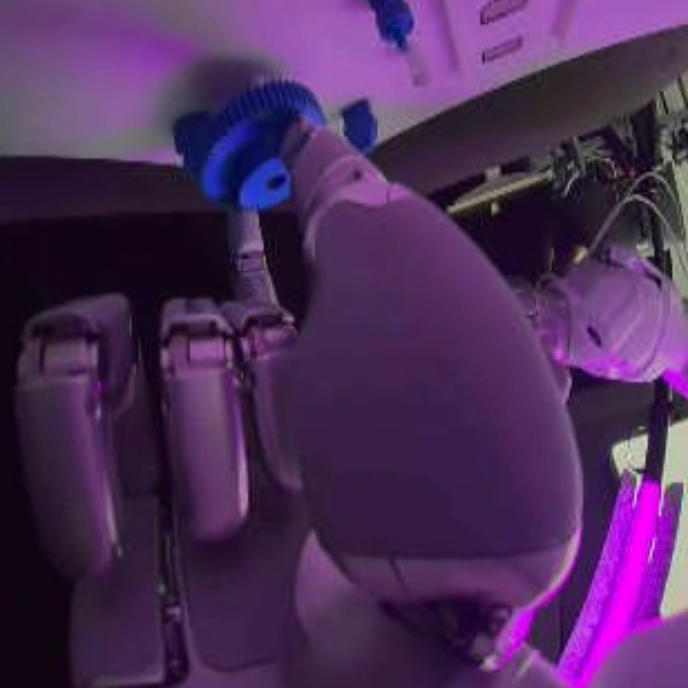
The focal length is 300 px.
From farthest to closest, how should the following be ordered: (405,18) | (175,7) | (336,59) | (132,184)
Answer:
1. (132,184)
2. (336,59)
3. (405,18)
4. (175,7)

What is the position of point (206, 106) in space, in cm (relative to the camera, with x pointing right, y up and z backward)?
(-6.5, 8.7, -11.2)

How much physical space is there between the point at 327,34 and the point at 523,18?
98 mm

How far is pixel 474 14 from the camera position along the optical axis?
0.09 meters

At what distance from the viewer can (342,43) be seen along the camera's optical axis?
4.03 inches

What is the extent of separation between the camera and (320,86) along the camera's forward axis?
12.9 centimetres

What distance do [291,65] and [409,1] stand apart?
2.23 inches

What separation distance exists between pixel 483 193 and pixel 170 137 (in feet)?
5.45

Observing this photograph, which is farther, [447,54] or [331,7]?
[447,54]

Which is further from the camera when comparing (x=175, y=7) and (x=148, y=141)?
(x=148, y=141)

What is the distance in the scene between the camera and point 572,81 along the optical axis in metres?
0.18

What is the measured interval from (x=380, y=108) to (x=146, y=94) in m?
0.14

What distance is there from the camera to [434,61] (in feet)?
0.43

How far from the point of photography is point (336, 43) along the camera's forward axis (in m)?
0.10

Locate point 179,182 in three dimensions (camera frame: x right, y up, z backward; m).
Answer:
(-0.120, 0.091, -0.184)

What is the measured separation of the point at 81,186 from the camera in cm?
12.8

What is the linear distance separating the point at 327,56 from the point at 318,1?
3.4 centimetres

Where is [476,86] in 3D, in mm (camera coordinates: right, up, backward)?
(98, 141, -168)

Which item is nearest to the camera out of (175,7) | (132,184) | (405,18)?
(175,7)

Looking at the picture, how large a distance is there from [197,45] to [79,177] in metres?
0.11

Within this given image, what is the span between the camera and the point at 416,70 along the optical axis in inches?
4.53

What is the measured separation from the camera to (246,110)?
0.09 m

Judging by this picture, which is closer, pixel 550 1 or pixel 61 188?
pixel 550 1
